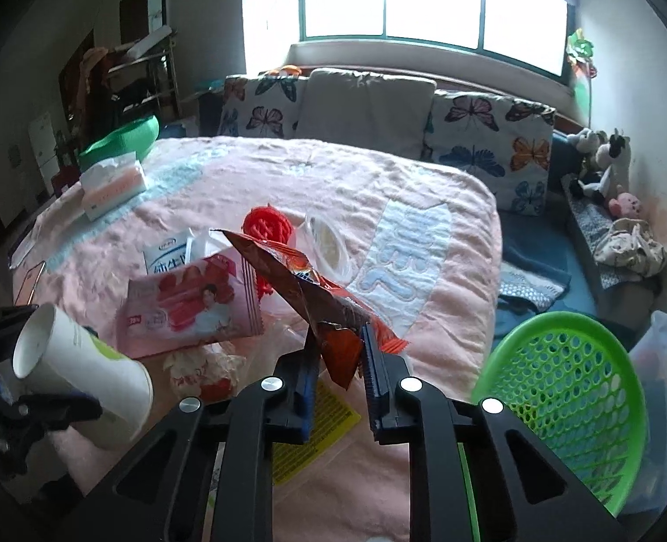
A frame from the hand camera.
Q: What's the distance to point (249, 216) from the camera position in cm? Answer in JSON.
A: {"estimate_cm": 24}
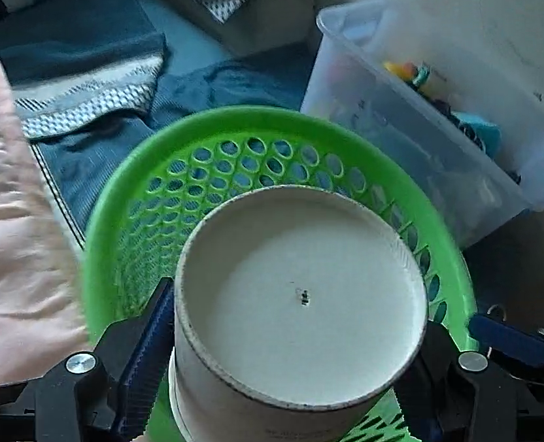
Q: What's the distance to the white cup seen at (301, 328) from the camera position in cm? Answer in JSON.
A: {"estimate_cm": 8}
